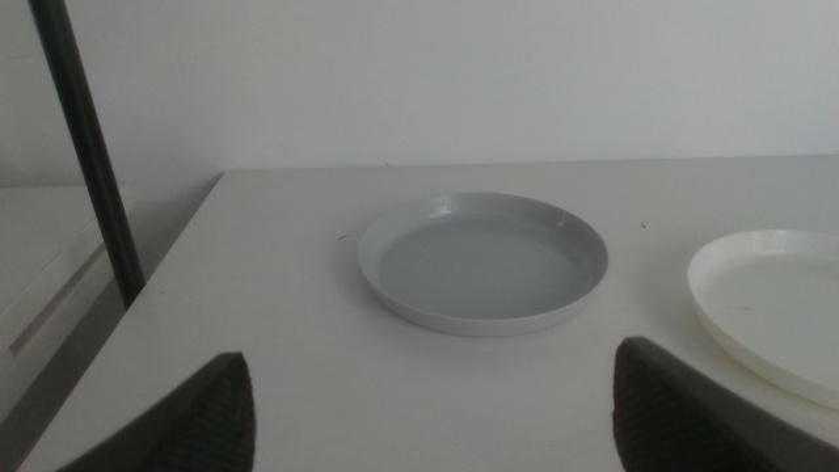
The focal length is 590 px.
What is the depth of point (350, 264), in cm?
47.4
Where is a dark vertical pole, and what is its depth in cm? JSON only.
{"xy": [92, 151], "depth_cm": 40.1}
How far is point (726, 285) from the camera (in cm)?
43.7
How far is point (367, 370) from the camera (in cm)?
36.3
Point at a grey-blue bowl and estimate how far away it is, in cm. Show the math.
Position in the image: (481, 262)
Edge pixels: (359, 264), (607, 264)
Apparent span = 607 − 359 = 248 px
Real span ≈ 18.6 cm
Distance = focal length × real span ÷ apparent span = 590 × 18.6 ÷ 248 = 44.2 cm
